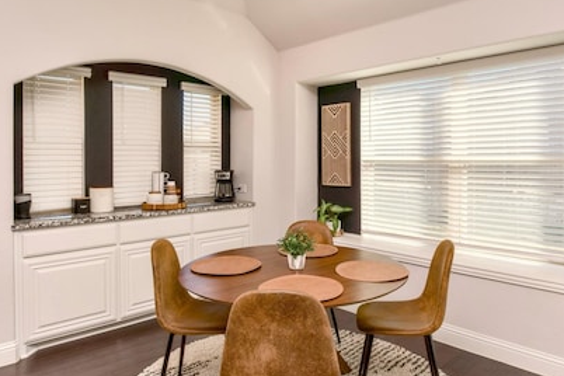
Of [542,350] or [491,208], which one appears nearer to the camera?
[542,350]

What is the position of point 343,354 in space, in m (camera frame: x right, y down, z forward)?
(0.44, 1.17, 3.02)

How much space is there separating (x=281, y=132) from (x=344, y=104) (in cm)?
75

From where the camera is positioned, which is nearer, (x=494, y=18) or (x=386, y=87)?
(x=494, y=18)

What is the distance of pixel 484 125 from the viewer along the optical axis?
10.7 feet

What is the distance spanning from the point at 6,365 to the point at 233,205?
2139 millimetres

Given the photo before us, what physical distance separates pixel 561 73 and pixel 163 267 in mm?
2974

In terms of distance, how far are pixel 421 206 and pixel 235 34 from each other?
248cm

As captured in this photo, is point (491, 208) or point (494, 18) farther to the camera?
point (491, 208)

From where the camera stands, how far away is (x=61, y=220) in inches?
129

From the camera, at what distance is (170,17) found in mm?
3691

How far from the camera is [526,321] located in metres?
2.78

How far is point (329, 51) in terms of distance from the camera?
3964 millimetres

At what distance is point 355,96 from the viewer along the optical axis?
4208 millimetres

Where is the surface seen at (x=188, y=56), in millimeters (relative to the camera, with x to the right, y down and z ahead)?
(-847, -1211, 3834)

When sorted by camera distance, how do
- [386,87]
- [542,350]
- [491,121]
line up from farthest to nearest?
[386,87] → [491,121] → [542,350]

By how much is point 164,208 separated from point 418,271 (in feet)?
7.65

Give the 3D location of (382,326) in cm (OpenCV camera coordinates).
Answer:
(55, 75, 230)

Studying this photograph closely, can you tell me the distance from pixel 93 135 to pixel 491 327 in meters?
3.65

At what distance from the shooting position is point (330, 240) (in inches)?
129

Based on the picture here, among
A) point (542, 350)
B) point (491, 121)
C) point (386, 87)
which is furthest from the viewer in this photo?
point (386, 87)

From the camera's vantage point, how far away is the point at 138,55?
3.53m

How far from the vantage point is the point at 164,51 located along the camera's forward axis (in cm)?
367
